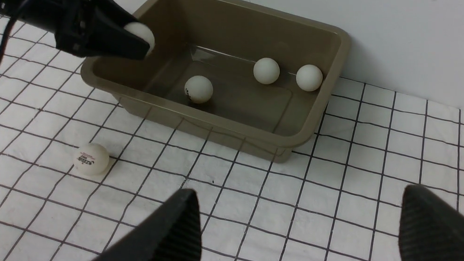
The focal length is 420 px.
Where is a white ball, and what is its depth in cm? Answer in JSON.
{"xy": [142, 35], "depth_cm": 47.7}
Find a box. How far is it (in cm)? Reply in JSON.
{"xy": [222, 119], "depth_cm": 49.2}
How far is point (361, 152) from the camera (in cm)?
58.0
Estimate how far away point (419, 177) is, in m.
0.558
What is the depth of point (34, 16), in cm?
41.3
